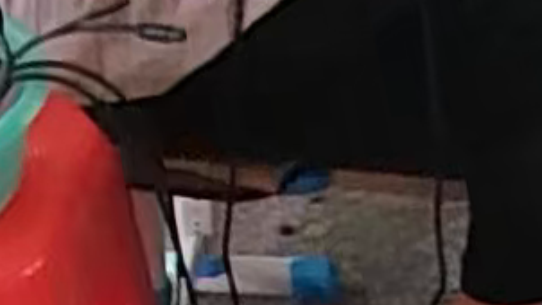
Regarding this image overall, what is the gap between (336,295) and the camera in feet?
5.205

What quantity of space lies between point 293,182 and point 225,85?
0.388 ft

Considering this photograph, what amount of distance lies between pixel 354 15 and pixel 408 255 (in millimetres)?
710

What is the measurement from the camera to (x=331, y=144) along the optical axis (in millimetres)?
1045

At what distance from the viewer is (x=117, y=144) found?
1025mm

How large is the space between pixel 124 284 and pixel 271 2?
0.311 metres

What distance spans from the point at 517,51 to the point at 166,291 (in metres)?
0.451

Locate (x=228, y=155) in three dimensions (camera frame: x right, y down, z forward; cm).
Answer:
(-3.4, 0.2, 104.9)

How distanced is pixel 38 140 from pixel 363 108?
255 millimetres

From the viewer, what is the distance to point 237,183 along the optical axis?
1.074 m

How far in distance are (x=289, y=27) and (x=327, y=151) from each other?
0.392 ft

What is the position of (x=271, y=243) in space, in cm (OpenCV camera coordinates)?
(0.1, 11.9, 168.7)

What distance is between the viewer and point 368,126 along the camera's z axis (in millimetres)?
1033

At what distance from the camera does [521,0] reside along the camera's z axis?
2.818 feet

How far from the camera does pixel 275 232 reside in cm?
172.8

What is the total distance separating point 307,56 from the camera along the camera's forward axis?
0.998m

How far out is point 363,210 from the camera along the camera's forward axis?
1.723m

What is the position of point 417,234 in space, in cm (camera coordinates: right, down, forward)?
(18.9, 10.6, 168.3)
